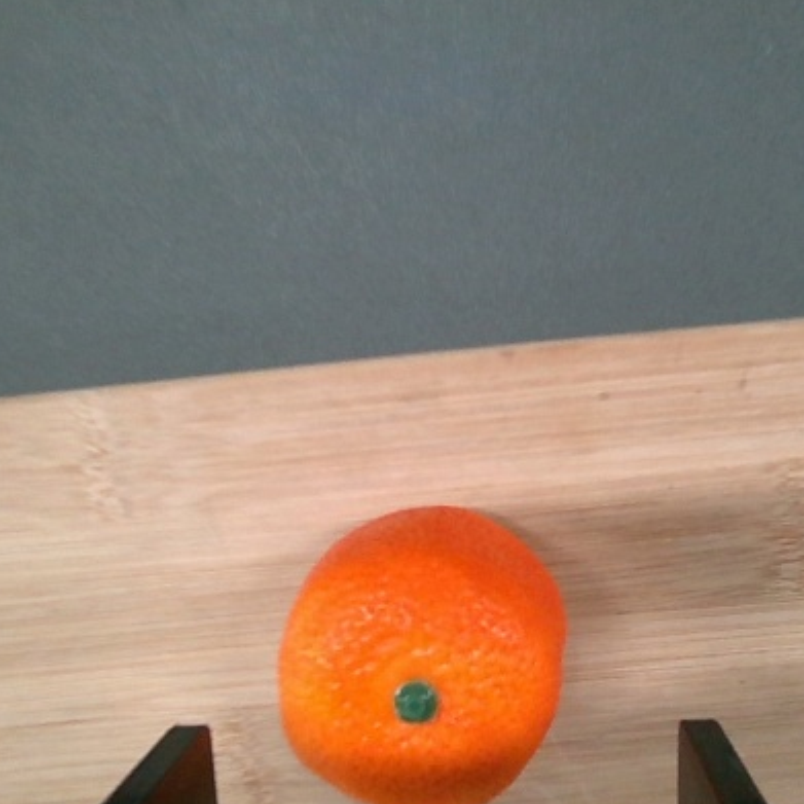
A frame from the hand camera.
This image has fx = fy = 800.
Can you tell whether the orange is broader than 10 cm? (Y/N)
N

Quick one: depth of the orange? Tell me briefly.
Close to 16 cm.

